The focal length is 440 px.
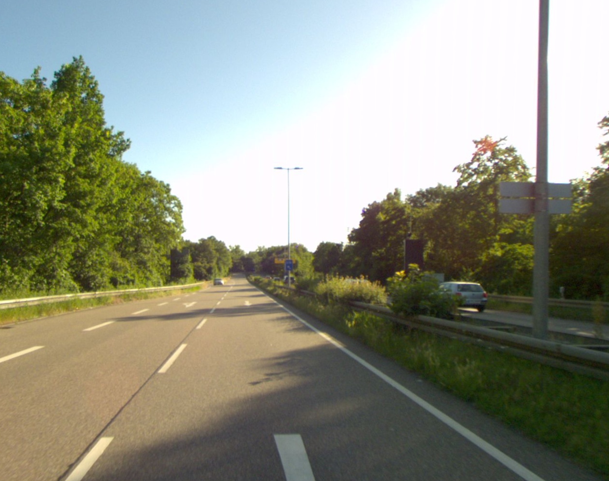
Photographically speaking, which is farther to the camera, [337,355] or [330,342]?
[330,342]

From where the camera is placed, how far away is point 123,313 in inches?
753

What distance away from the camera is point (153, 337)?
1159 cm

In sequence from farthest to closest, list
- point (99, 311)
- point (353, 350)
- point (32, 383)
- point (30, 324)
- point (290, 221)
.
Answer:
point (290, 221), point (99, 311), point (30, 324), point (353, 350), point (32, 383)

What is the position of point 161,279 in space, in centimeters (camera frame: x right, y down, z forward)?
(-1459, 385, 4150)

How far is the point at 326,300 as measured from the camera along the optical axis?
17619mm

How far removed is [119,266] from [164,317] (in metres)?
20.1

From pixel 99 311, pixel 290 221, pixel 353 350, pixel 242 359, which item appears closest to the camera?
pixel 242 359

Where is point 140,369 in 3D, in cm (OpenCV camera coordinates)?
(-307, 236, 750)

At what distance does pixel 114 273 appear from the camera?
108 ft

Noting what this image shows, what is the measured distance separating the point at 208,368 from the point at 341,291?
10.6m

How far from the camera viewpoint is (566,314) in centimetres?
2002

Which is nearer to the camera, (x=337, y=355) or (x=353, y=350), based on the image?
(x=337, y=355)

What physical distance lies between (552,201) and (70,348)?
9970 millimetres

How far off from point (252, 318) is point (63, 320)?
24.8 ft

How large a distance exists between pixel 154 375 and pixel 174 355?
1.77 m

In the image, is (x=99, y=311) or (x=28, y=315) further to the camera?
(x=99, y=311)

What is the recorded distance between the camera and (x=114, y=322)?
15233 mm

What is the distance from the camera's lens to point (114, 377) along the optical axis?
271 inches

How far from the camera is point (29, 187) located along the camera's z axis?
60.2ft

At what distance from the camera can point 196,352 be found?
9.26 metres

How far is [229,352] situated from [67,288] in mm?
16653

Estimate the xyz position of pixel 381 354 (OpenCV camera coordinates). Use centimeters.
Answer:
(139, 226, 880)
